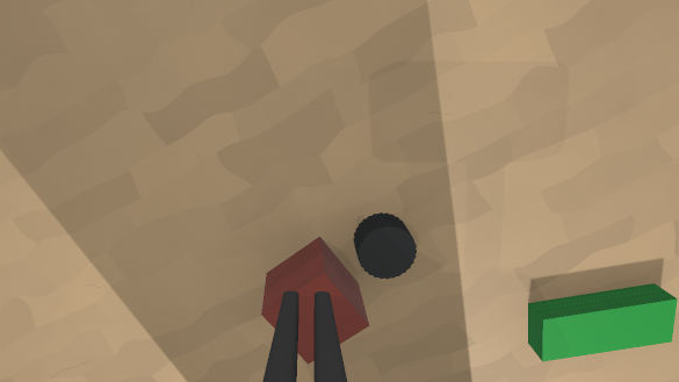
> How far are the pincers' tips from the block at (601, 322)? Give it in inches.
7.7 inches
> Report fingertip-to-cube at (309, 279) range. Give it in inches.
2.9 inches
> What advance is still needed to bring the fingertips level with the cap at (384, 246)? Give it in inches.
2.8 inches
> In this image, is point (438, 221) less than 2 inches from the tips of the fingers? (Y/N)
N
